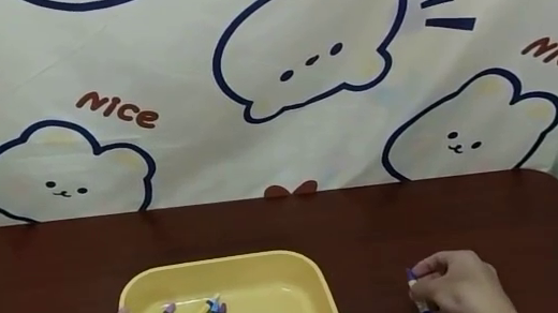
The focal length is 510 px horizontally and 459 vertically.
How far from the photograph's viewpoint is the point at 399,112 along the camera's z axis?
76.8 cm

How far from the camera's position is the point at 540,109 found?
2.660 feet

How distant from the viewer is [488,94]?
30.67 inches

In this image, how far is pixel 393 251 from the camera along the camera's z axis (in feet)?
2.50

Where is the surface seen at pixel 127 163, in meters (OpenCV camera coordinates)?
(-0.215, 0.012, 0.709)

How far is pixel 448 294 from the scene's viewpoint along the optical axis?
0.53 m

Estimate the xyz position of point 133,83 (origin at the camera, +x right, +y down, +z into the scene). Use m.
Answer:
(-0.182, -0.102, 0.622)

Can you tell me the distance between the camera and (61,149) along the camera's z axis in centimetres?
66.8

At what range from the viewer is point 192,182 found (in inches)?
30.94

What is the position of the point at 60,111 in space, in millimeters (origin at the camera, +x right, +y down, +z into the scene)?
(-281, -64, 628)

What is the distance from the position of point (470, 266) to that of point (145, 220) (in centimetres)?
47.7

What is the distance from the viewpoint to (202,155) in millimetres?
747

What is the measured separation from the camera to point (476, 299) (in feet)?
1.67
